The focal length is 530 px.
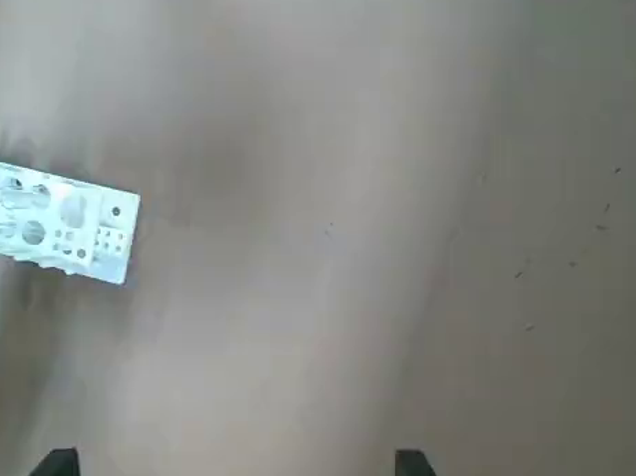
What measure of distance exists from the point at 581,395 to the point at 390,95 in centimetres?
35.4

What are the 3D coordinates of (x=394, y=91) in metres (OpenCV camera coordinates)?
(0.074, -0.144, 0.542)

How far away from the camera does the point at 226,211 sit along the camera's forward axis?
1.815 feet

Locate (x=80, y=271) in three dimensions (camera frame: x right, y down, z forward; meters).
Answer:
(-0.256, 0.036, 0.553)

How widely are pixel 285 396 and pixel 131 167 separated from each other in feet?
0.966

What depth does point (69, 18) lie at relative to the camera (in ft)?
1.819

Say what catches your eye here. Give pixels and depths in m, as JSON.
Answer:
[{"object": "rack", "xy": [6, 212], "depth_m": 0.498}]

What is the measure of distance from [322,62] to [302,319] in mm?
261

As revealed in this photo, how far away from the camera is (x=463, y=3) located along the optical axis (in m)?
0.537

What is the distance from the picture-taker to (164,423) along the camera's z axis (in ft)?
1.851

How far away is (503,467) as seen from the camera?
1.804ft

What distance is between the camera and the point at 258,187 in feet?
1.808

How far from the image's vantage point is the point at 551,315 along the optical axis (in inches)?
21.37

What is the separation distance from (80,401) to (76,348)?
60 mm

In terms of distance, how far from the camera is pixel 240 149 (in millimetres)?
551
